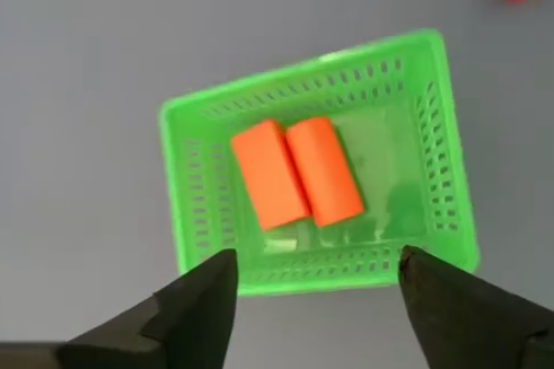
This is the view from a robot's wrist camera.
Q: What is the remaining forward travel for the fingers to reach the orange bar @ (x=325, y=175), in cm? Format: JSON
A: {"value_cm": 10.2}
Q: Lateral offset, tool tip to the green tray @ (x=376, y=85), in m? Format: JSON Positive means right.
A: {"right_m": 0.039}
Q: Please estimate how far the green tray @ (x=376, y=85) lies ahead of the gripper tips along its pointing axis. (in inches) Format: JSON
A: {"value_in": 4.4}
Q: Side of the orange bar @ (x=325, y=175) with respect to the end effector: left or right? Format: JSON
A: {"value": "right"}
